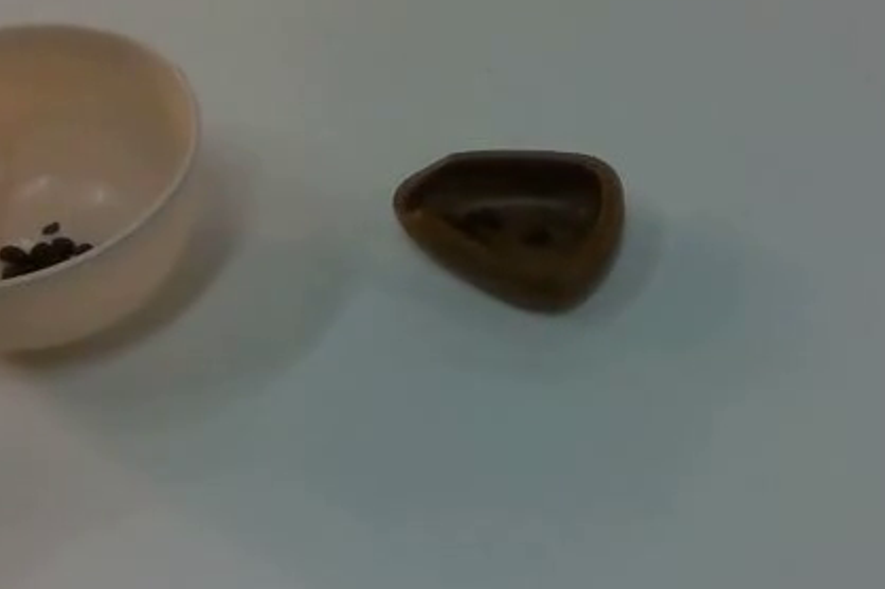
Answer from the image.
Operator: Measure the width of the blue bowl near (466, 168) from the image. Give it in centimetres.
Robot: not in this picture
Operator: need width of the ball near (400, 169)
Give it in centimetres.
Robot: ball not found
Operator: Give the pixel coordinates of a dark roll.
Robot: no dark roll in this image
